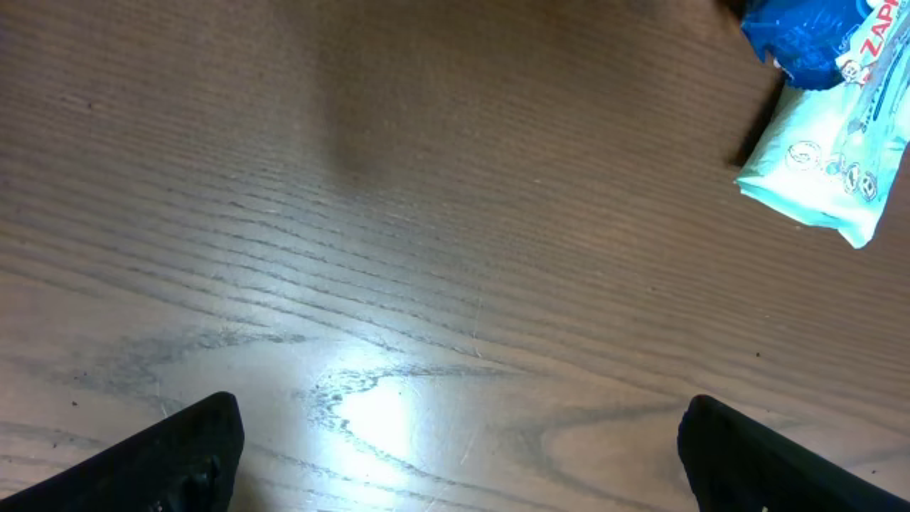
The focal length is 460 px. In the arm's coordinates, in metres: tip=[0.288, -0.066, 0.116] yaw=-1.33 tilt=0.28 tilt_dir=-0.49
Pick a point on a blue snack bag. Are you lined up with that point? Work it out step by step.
Blue snack bag: at (819, 171)
Going straight down, the gripper lands at: (404, 262)
Gap right in the picture ≈ 0.186 m
Gap up in the picture ≈ 0.044 m
Picture right, in the arm's axes = (cos(yaw), sin(yaw)) = (cos(-1.33), sin(-1.33)) = (0.238, -0.971)
Picture up, in the arm's axes = (-sin(yaw), cos(yaw)) = (0.971, 0.238)
Move = gap right * picture right + gap up * picture up = 0.186 * (0.238, -0.971) + 0.044 * (0.971, 0.238) = (0.087, -0.170) m
New position = tip + move = (0.288, -0.066) + (0.087, -0.170) = (0.375, -0.236) m
Distance to move = sqrt(0.087^2 + (-0.170)^2) = 0.191 m
Lined up (within 0.02 m)? 0.191 >= 0.02, so no
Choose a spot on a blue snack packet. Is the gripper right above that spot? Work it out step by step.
Blue snack packet: at (826, 36)
Going straight down, the gripper lands at: (404, 262)
Gap right in the picture ≈ 0.168 m
Gap up in the picture ≈ 0.099 m
Picture right, in the arm's axes = (cos(yaw), sin(yaw)) = (cos(-1.33), sin(-1.33)) = (0.238, -0.971)
Picture up, in the arm's axes = (-sin(yaw), cos(yaw)) = (0.971, 0.238)
Move = gap right * picture right + gap up * picture up = 0.168 * (0.238, -0.971) + 0.099 * (0.971, 0.238) = (0.136, -0.140) m
New position = tip + move = (0.288, -0.066) + (0.136, -0.140) = (0.424, -0.206) m
Distance to move = sqrt(0.136^2 + (-0.140)^2) = 0.195 m
Lined up (within 0.02 m)? 0.195 >= 0.02, so no
